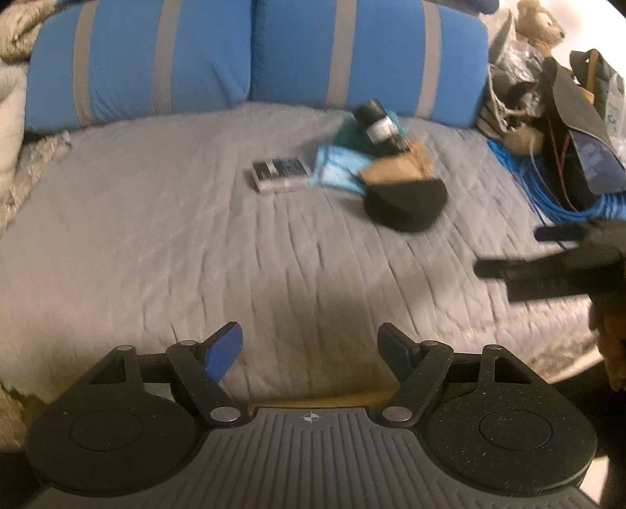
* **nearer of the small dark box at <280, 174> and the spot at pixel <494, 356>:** The spot at pixel <494, 356>
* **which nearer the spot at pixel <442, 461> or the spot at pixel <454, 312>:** The spot at pixel <442, 461>
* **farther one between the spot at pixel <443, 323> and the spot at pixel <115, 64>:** The spot at pixel <115, 64>
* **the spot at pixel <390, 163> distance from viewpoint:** 15.1 inches
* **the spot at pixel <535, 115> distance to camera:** 19.4 inches
